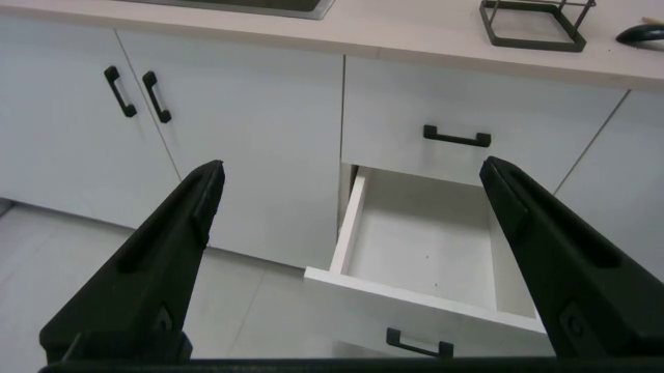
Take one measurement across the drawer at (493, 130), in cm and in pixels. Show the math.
Physical size ≈ 36.9 cm
Edge pixels: (344, 112), (589, 142)
Apparent size = √((589 − 344)² + (142 − 112)²) = 247 px
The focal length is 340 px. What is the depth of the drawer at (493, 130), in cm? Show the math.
Distance from the camera = focal length × physical size / apparent size = 340 × 36.9 / 247 = 50.8 cm
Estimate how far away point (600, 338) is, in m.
0.072
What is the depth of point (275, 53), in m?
0.504
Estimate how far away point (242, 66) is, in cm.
53.5
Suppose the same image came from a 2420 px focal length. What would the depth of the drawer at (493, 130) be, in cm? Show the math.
Distance from the camera = focal length × physical size / apparent size = 2420 × 36.9 / 247 = 361.5 cm
